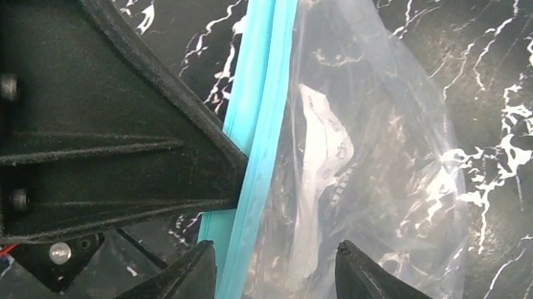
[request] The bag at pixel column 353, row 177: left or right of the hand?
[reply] From what I can see, right.
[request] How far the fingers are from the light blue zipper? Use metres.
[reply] About 0.044 m.
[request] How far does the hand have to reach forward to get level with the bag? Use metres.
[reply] 0.162 m in the pointing direction.
